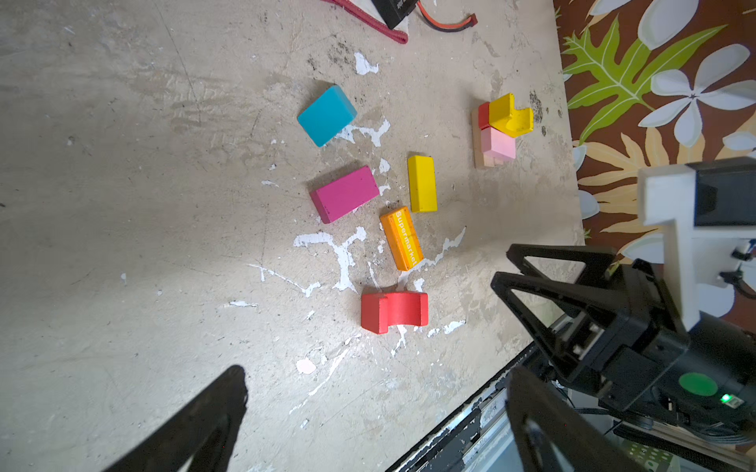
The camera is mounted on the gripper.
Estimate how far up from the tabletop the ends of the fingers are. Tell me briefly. I'd estimate 0.142 m.
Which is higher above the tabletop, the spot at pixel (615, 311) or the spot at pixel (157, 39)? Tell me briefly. The spot at pixel (615, 311) is higher.
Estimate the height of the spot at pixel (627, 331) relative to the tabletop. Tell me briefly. It's 0.175 m up.
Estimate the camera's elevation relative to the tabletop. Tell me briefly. The camera is at 0.222 m.
